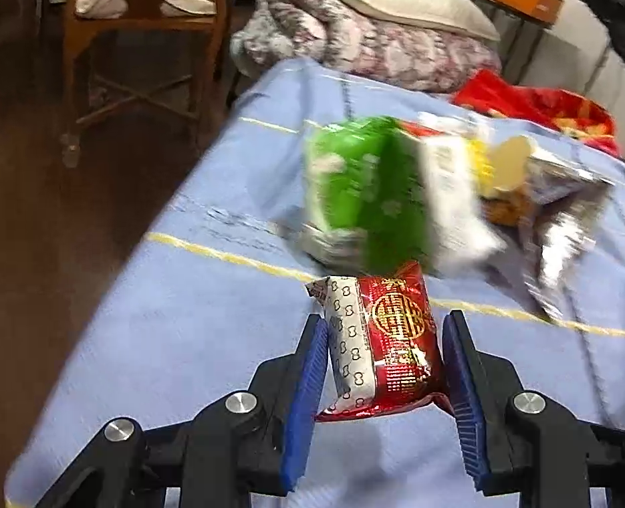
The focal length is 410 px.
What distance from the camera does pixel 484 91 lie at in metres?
1.035

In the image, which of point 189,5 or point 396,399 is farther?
point 189,5

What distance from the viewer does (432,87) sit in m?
1.101

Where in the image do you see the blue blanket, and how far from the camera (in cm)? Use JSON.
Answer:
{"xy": [186, 341], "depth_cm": 17.4}

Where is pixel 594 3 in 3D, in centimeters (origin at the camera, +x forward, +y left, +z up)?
(64.0, -61.7, 56.9)

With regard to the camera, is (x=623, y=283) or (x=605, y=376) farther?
(x=623, y=283)

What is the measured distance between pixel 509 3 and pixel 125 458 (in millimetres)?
1650

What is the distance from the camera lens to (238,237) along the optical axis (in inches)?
9.01

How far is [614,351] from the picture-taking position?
207mm

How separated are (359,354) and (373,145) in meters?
0.128

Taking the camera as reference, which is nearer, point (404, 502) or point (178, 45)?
point (404, 502)

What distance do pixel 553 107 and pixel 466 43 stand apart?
38.1 cm

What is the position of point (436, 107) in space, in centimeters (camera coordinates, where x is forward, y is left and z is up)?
(45.0, -14.4, 17.3)

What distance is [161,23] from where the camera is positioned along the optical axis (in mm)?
847

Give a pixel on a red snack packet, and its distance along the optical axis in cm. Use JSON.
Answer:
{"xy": [386, 348], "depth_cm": 11.6}

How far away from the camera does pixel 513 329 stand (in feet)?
0.699

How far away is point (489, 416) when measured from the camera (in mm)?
74

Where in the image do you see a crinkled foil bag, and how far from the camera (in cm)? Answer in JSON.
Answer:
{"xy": [553, 255], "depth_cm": 21.3}

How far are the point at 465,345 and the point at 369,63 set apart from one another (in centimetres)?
98.9

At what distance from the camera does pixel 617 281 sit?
0.262 m
